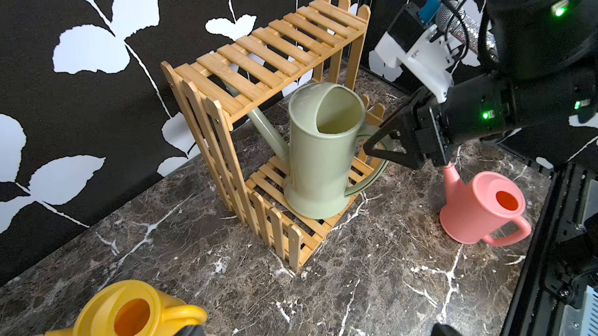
Input: A point one quarter of the way from the pink watering can @ [485, 203] toward the pale green watering can @ [327, 110] lies on which side of the pink watering can @ [485, 203], right or left?
(a) right
(b) left
Output: b
Input: With columns numbered from the right edge, is the column shift that would bring the yellow watering can @ [132, 316] to the centre negative or positive?
(a) negative
(b) positive
Output: a
Input: After mirroring the image left-to-right, would the pale green watering can @ [327, 110] sit to the right or left of the pink watering can @ [485, 203]?
(a) right
(b) left
Output: a
Input: Would shoving the yellow watering can @ [132, 316] leftward bring it closer to the middle of the picture?
(a) no
(b) yes
Output: a
